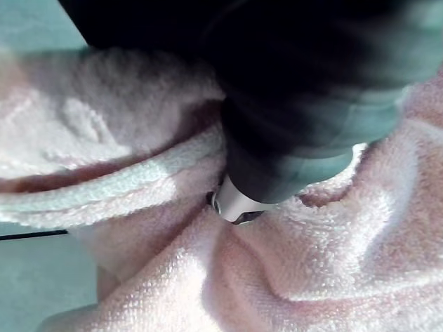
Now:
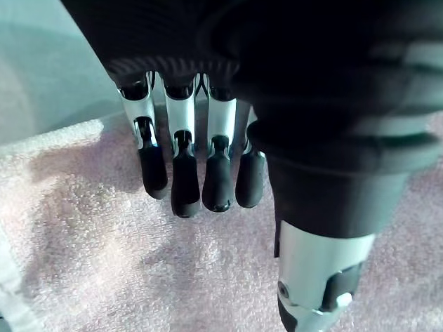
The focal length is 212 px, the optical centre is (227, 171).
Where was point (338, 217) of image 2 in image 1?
on the gripper
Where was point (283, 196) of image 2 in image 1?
on the gripper
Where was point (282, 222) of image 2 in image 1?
on the gripper
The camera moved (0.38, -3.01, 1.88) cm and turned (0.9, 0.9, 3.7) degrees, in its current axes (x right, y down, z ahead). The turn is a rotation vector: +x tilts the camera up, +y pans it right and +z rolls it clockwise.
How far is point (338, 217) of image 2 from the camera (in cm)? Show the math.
In image 1: it moves with the camera, so can't triangulate
Depth by eye ≈ 5.8 cm
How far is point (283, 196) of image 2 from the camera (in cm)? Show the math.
In image 1: it moves with the camera, so can't triangulate
Depth by eye ≈ 6.7 cm
